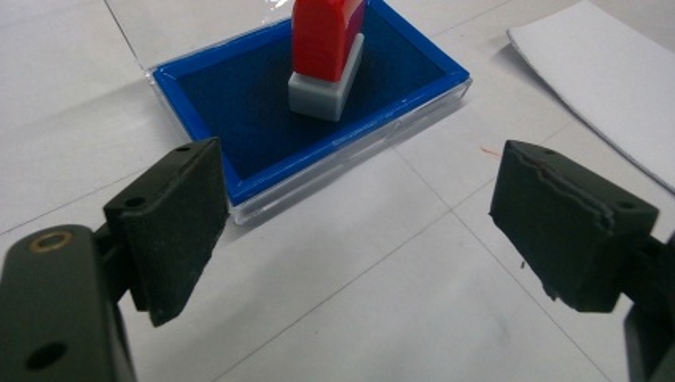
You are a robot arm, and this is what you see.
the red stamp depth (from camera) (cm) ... 12.9
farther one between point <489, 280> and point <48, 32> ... point <48, 32>
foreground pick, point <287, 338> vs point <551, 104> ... point <287, 338>
